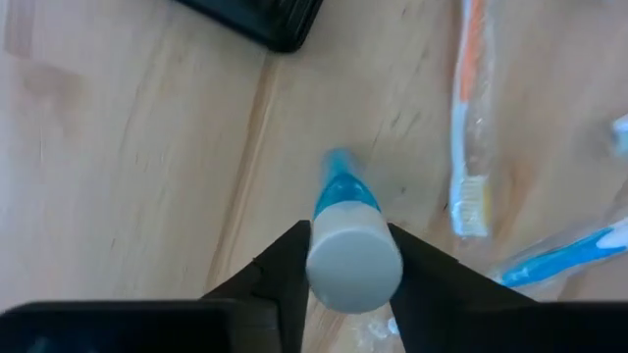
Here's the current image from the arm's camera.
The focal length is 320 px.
Q1. Is the robot's gripper left of the orange-handled brush @ (459, 129) in this frame?
[A] No
[B] Yes
A1. [B] Yes

Q2. In the image, which vertical direction moves the gripper toward the orange-handled brush @ (459, 129)?
[A] up
[B] down
A2. [A] up

Q3. what's the camera-frame offset from the round white cap @ (353, 264) to the orange-handled brush @ (459, 129) (left/right, up/down, forward/back)?
[A] left: 5.8cm, then down: 4.2cm, then forward: 7.6cm
[B] right: 5.8cm, then up: 4.2cm, then forward: 7.6cm
[C] left: 5.8cm, then up: 4.2cm, then forward: 7.6cm
[D] right: 5.8cm, then down: 4.2cm, then forward: 7.6cm
A3. [B] right: 5.8cm, then up: 4.2cm, then forward: 7.6cm

